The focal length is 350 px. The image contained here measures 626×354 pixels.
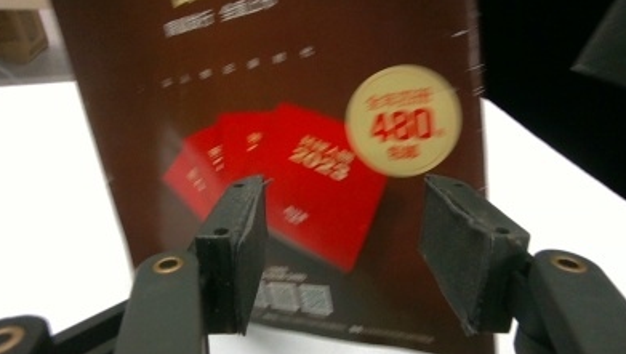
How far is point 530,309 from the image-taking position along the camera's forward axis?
66mm

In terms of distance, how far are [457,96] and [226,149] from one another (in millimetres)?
114

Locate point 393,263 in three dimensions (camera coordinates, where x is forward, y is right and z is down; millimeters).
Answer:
(168, 39, 42)

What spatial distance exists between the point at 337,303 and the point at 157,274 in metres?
0.140

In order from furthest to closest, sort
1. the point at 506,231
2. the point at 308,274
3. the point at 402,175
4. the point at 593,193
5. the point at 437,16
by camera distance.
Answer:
the point at 593,193
the point at 308,274
the point at 402,175
the point at 437,16
the point at 506,231

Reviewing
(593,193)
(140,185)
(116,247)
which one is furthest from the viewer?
(593,193)

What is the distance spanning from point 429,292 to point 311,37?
0.424ft

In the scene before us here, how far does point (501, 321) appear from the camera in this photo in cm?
7.5

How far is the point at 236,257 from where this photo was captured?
7.2cm

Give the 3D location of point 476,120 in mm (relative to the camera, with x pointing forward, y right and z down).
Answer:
(135, 64, -22)

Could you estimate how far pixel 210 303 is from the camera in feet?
0.243

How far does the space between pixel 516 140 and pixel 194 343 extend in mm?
538

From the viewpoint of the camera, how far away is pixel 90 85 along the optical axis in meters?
0.200

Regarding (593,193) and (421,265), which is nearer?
(421,265)

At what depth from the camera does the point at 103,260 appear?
9.86 inches

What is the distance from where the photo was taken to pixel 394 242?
164mm

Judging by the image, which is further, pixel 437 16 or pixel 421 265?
pixel 421 265

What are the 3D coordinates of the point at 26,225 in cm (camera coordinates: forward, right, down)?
(26.1, -21.5, 3.6)

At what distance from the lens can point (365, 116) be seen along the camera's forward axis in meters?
0.150

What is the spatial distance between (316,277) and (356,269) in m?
0.024

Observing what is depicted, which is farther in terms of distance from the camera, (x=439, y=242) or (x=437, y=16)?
(x=437, y=16)

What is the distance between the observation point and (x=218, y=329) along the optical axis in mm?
76

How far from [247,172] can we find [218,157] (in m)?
0.019
